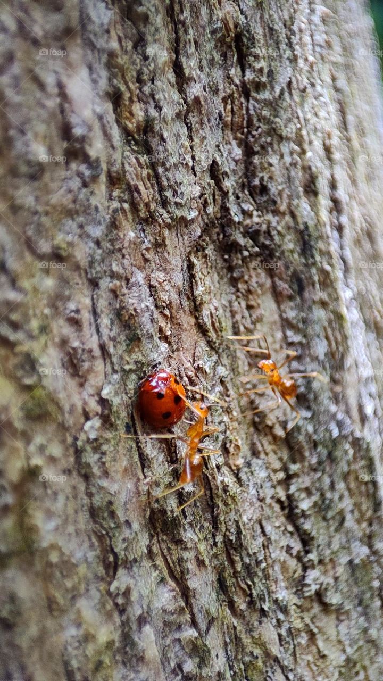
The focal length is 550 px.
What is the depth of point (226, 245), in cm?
6.3
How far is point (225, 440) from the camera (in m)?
0.062
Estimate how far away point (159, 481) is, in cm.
5.2
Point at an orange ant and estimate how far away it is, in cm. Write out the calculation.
Position in the image: (191, 451)
Endpoints: (180, 510), (196, 390)
Size in pixels = √((196 - 180)² + (510 - 390)²) = 121 px
Physical size ≈ 1.2 cm
Depth = focal length · physical size / size in pixels = 550 · 1.2 / 121 = 5.5 cm
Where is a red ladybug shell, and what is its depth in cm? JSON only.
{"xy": [160, 400], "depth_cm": 5.0}
